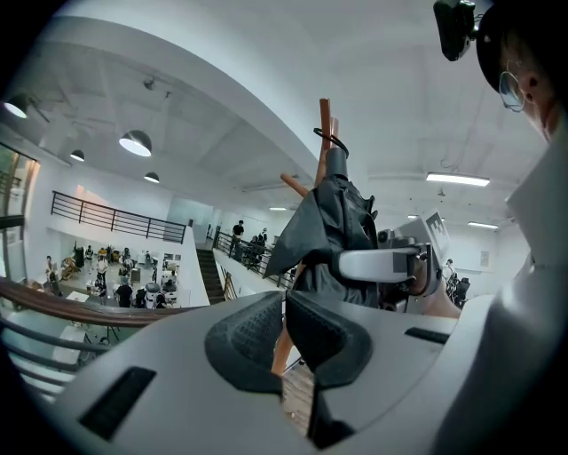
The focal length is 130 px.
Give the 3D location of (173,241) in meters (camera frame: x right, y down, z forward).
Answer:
(-4.560, 0.664, 4.655)

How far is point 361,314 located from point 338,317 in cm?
1.4

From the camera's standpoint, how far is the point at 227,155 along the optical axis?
367.7 centimetres

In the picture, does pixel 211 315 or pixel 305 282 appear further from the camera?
pixel 305 282

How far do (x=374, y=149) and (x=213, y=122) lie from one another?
3.456 m

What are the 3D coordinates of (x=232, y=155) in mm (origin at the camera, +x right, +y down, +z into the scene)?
(-1518, -2093, 3652)

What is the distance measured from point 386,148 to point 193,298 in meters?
6.019

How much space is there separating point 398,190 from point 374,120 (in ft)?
8.697

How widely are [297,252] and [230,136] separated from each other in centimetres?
373.8

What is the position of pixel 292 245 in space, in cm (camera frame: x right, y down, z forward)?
(0.8, 1.7, 11.2)

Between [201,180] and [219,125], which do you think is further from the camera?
[201,180]

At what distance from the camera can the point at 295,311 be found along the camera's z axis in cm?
9.0

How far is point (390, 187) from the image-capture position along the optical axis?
127.42 inches

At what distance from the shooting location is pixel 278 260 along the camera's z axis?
114 mm

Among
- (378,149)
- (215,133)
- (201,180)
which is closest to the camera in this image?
(378,149)

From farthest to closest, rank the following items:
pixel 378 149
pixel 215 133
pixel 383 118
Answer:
pixel 215 133
pixel 378 149
pixel 383 118

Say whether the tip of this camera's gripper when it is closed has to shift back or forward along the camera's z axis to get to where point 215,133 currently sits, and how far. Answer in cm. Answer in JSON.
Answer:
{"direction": "forward", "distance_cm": 261.1}

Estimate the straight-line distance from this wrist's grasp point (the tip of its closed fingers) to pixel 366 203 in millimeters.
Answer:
119

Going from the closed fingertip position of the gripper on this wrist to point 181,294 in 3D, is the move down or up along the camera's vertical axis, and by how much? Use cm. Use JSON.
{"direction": "down", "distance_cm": 221.8}

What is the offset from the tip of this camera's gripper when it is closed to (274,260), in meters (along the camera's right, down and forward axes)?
(-0.016, -0.022, 0.006)

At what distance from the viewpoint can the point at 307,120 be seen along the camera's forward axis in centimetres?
110.4

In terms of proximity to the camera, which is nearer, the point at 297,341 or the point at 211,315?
the point at 211,315

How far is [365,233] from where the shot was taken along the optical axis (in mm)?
121

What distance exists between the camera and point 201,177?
15.024ft

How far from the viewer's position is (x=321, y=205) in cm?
12.9

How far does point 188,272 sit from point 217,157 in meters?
3.855

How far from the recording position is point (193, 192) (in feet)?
14.969
